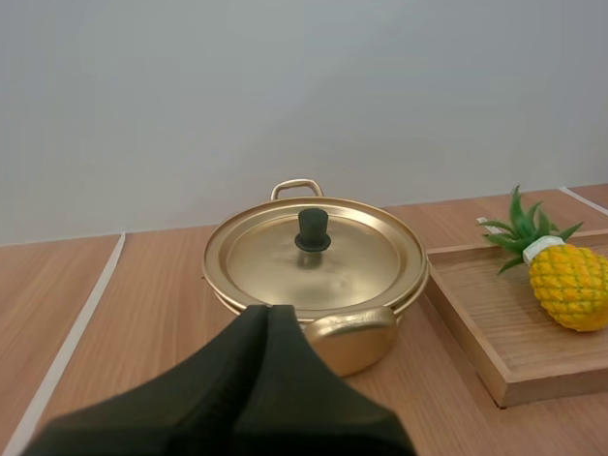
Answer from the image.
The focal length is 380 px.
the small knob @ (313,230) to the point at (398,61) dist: 26.6cm.
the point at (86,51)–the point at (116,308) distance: 26.2cm.
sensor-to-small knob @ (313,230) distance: 28.0cm.
